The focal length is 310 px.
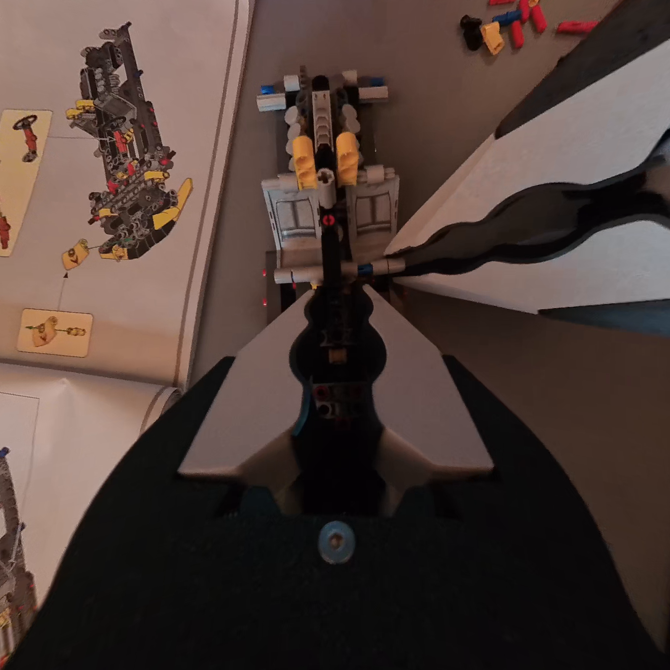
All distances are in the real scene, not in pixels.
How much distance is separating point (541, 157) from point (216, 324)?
16.0 centimetres

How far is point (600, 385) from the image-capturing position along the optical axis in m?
0.15

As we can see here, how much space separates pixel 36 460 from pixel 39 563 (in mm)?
50

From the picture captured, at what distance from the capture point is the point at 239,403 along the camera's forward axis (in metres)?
0.08

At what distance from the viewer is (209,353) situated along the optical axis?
17.1 cm

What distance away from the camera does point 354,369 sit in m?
0.14

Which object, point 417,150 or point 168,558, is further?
point 417,150

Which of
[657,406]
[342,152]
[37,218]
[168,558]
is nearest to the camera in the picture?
[168,558]

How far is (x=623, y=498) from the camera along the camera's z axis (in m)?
0.14

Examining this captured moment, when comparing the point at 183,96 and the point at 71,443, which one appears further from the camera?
the point at 183,96

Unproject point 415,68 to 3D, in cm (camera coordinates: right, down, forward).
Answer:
(4.9, -16.1, 17.9)

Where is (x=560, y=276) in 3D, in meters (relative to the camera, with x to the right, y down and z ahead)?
(0.076, -0.020, 0.101)

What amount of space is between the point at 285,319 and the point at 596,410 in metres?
0.16

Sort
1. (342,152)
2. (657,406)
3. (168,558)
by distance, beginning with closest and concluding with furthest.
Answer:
(168,558)
(342,152)
(657,406)

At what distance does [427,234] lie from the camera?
12.2 cm

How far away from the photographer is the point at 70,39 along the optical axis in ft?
0.66

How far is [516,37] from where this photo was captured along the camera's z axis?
0.17 meters

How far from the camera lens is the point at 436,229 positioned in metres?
0.12

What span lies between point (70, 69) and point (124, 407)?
0.732ft

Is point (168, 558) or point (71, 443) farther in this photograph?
point (71, 443)

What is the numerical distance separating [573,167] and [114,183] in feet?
0.75

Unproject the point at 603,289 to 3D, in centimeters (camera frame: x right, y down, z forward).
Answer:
(8.6, -1.5, 9.6)
